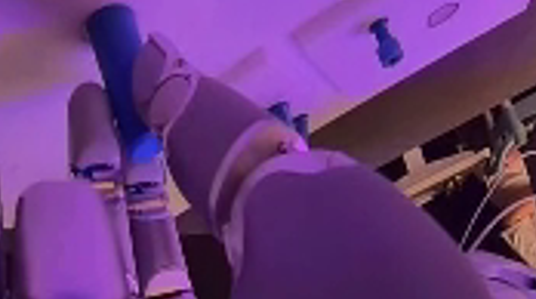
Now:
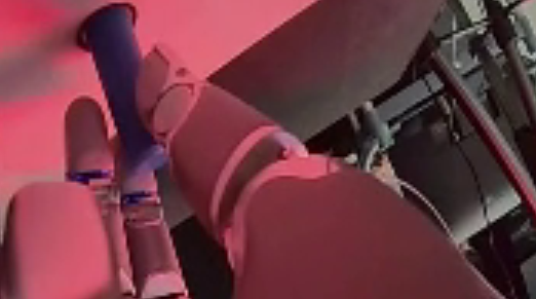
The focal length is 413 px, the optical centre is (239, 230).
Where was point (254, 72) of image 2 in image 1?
[470, 57]
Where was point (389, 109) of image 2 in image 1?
[525, 108]
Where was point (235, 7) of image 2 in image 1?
[485, 13]
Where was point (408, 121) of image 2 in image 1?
out of view
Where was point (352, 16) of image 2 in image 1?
[535, 24]
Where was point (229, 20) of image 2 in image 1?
[479, 20]
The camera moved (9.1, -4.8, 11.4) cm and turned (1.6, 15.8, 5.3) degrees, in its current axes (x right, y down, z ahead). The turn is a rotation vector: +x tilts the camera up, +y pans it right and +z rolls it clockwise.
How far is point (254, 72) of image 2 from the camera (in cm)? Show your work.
Same point in image 1: (470, 57)
Lens distortion: too large to triangulate
Depth by eye: about 26.6 cm
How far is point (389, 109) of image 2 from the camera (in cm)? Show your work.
Same point in image 1: (525, 108)
Lens distortion: too large to triangulate
Depth by eye: about 125.1 cm
